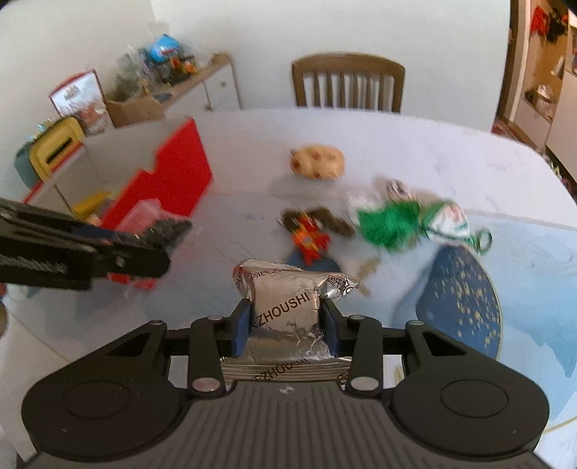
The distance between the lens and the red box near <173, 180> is 30.4 centimeters.
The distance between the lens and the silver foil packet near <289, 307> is 13.2 centimeters.
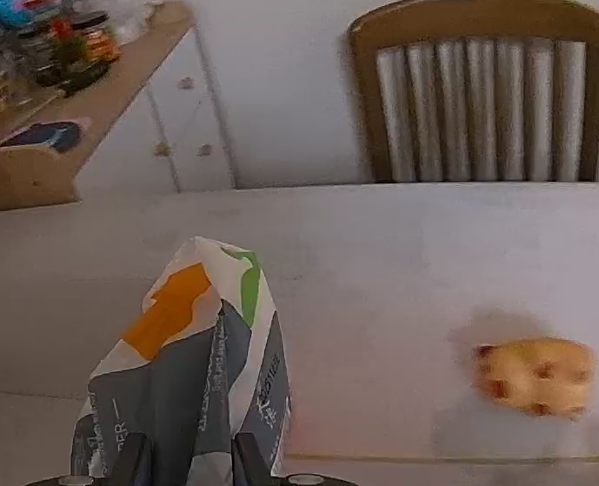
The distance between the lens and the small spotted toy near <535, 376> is 36.1 centimeters.
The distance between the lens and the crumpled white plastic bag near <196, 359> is 14.7 centimeters.
